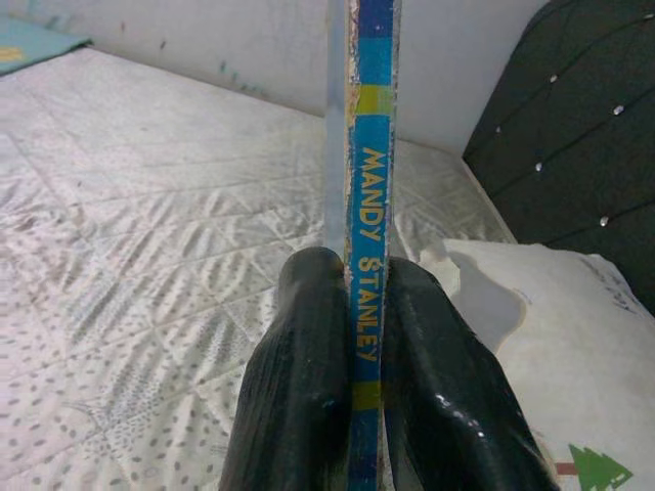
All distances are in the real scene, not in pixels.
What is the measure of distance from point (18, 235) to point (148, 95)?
0.645 meters

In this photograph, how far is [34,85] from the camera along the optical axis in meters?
0.957

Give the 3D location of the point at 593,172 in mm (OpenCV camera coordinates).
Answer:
(536, -147, 858)

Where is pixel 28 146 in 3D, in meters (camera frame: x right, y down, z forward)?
(-0.558, -0.177, 0.760)

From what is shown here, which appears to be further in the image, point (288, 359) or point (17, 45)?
point (17, 45)

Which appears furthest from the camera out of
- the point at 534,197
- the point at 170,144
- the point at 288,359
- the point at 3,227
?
the point at 534,197

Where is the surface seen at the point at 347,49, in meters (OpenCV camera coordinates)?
(0.003, -0.033, 0.071)

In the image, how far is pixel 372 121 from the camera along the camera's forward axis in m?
0.073

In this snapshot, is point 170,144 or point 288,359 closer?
point 288,359

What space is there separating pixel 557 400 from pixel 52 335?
57.0 cm

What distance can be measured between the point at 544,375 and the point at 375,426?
0.471 meters

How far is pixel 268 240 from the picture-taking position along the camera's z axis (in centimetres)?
74.7

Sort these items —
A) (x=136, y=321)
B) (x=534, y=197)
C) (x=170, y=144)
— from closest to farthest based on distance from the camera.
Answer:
(x=136, y=321)
(x=170, y=144)
(x=534, y=197)

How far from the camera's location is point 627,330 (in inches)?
20.67

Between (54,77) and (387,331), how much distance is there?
1246mm

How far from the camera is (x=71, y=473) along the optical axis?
376 mm

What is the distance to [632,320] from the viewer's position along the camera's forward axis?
547 millimetres

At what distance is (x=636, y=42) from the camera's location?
2.720ft

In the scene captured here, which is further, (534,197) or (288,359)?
(534,197)

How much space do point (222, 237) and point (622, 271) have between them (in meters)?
0.710

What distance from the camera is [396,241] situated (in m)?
0.887

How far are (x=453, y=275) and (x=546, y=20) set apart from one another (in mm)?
886

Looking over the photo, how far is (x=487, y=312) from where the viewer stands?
584 millimetres
